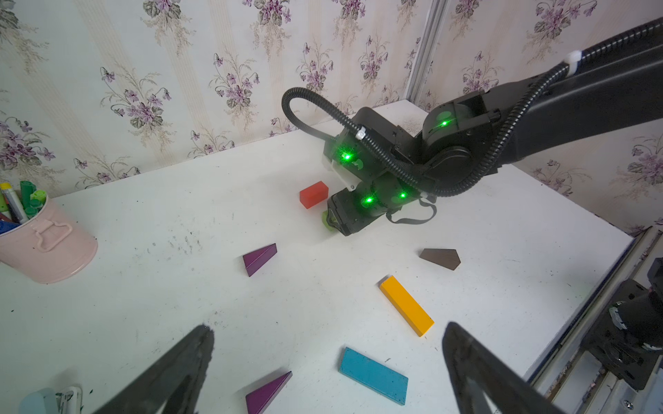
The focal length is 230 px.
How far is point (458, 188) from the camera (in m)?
0.222
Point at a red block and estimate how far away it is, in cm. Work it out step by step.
Pixel: (314, 194)
Opposite edges: (300, 202), (328, 187)
Size in pixels = √((328 − 300)² + (202 − 187)²) = 32 px
Real size ≈ 6.8 cm
Distance from the camera = focal length × real size ÷ size in pixels = 230 × 6.8 ÷ 32 = 48.9 cm
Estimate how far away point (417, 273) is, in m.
0.430
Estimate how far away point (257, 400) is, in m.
0.279
